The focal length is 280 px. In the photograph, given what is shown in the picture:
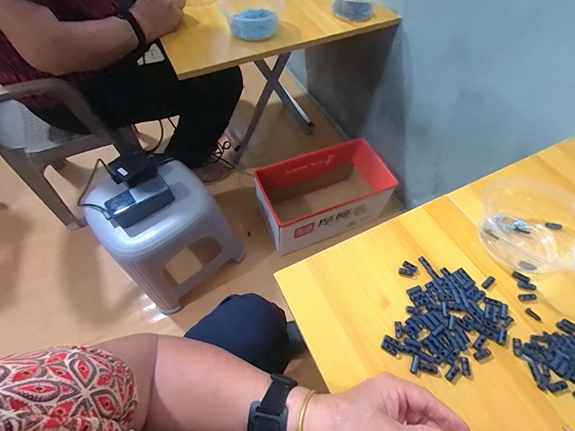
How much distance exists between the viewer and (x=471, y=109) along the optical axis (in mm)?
628

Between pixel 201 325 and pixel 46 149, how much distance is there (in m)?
0.621

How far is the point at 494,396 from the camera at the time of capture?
0.290 m

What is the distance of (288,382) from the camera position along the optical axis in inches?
10.31

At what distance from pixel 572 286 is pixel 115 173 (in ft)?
2.661

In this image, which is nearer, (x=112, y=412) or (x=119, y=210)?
(x=112, y=412)

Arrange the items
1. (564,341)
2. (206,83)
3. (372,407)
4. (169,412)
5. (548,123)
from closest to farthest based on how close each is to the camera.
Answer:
(372,407), (169,412), (564,341), (548,123), (206,83)

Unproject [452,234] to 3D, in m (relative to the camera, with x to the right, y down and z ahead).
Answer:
(0.228, 0.027, 0.387)

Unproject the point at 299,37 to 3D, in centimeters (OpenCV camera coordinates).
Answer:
(3.3, -48.6, 76.3)

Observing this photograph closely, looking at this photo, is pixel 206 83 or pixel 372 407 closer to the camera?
pixel 372 407

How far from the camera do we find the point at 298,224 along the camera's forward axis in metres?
0.770

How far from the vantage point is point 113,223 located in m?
0.577

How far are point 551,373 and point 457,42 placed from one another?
24.32 inches

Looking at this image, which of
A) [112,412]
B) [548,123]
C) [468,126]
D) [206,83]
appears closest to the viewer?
[112,412]

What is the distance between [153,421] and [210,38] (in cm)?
95.9

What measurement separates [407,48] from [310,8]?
0.291 m

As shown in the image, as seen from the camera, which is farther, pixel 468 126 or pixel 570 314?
pixel 468 126

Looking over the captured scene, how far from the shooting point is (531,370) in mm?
300

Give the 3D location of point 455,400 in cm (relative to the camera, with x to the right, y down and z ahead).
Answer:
(17.4, 19.2, 28.9)

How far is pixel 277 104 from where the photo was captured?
118.9 centimetres

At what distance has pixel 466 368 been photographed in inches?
11.85

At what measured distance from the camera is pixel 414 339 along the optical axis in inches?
12.42

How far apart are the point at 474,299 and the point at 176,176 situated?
0.632 m
